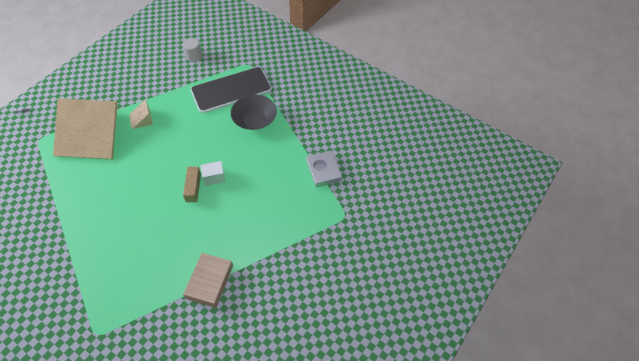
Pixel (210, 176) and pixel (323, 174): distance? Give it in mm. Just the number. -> 207
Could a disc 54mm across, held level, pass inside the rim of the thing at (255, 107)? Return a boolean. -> true
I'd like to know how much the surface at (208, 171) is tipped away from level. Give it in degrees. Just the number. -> 0
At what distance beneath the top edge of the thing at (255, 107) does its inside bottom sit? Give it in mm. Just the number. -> 23
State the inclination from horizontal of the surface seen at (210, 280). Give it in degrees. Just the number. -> 0
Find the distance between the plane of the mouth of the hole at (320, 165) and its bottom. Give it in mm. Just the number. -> 14
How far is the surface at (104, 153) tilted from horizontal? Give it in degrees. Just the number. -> 29
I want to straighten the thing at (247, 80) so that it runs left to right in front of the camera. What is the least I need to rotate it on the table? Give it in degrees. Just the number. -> 24
